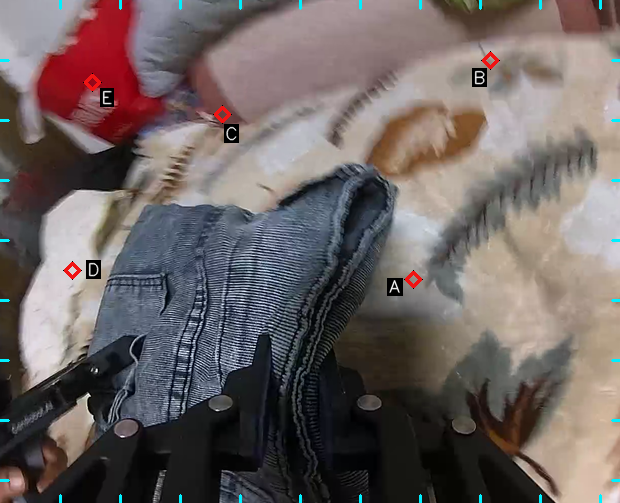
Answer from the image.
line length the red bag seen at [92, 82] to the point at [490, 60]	73 centimeters
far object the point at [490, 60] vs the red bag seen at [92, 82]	the red bag seen at [92, 82]
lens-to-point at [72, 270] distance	51 centimeters
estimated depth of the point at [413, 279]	20 centimeters
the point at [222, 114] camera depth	58 centimeters
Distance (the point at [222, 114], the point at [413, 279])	54 centimeters
